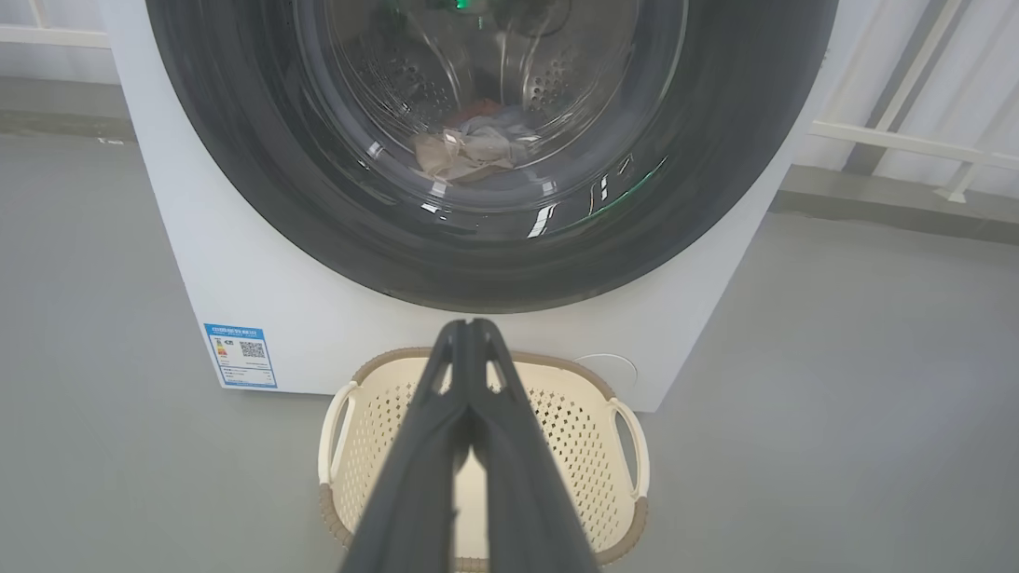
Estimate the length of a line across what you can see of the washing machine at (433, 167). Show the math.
Actual size ≈ 60.3 cm
Endpoints: (146, 167), (786, 167)
Apparent size = 786 - 146 = 640 px
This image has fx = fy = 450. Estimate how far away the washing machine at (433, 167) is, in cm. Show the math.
Distance from the camera = focal length × actual size / apparent size = 450 × 60.3 / 640 = 42.4 cm
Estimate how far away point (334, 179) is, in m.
0.400
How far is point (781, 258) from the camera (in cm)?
113.0
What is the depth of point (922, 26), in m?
1.106
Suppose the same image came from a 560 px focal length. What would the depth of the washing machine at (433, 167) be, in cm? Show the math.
Distance from the camera = focal length × actual size / apparent size = 560 × 60.3 / 640 = 52.8 cm
